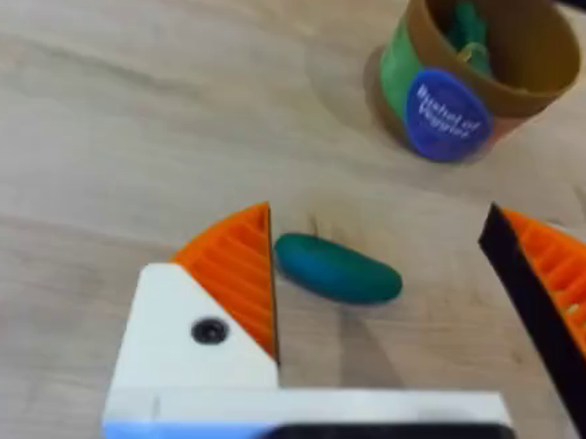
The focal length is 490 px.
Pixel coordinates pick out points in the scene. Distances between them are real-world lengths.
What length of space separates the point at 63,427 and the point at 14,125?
0.436 feet

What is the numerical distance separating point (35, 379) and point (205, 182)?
0.12 m

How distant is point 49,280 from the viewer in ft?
0.74

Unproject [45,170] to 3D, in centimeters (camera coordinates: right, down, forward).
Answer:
(-10.8, -2.1, 20.8)

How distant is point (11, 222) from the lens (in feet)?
0.71

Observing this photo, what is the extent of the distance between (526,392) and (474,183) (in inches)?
5.35

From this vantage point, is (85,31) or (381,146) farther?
(381,146)

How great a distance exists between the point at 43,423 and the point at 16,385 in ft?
0.07

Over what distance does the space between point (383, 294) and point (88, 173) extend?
14.7cm

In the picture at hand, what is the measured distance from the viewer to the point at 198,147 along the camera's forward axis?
0.22 m

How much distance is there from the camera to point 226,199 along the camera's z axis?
227 mm

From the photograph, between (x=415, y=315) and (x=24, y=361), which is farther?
(x=415, y=315)

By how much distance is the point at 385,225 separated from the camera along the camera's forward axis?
243 millimetres

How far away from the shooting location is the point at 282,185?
0.763ft

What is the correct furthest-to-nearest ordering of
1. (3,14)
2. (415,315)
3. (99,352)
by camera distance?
(415,315), (99,352), (3,14)

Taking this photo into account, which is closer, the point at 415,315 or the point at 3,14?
the point at 3,14

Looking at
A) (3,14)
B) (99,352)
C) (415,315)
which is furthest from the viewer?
(415,315)

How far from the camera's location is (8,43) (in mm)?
193

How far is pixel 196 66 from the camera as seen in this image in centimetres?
22.2

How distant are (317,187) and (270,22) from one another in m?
0.08

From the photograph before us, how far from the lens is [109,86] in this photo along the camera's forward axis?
0.21 m

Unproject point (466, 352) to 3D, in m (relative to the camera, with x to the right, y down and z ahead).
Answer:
(0.097, 0.074, 0.281)

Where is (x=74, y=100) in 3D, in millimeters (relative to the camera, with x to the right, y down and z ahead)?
(-93, -51, 203)
